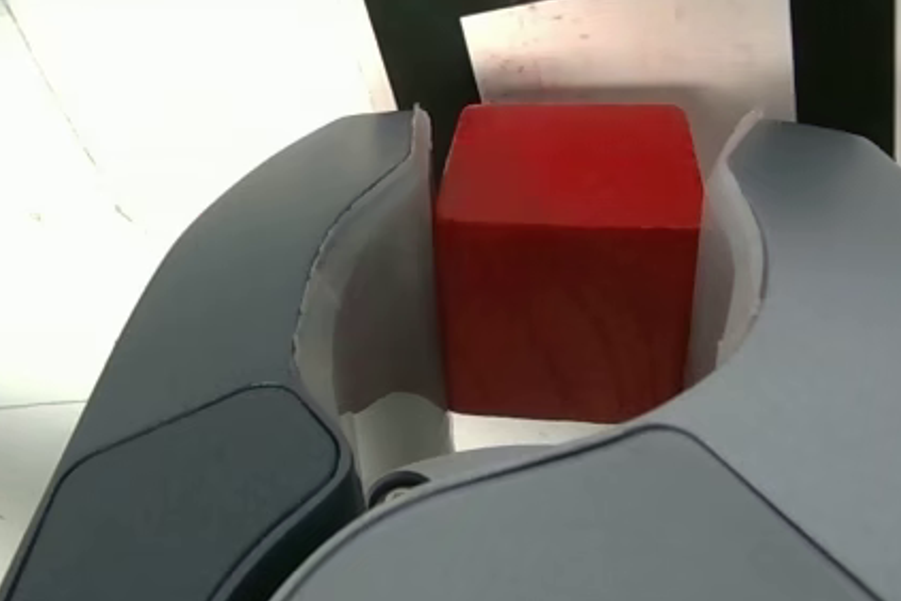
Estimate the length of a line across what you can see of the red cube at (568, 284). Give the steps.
Real span ≈ 5.4 cm
Opposite edges: (568, 103), (568, 418)
Apparent span = 418 - 103 = 315 px
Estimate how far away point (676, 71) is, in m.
0.166
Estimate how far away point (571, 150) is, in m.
0.134
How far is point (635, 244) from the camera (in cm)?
11.5
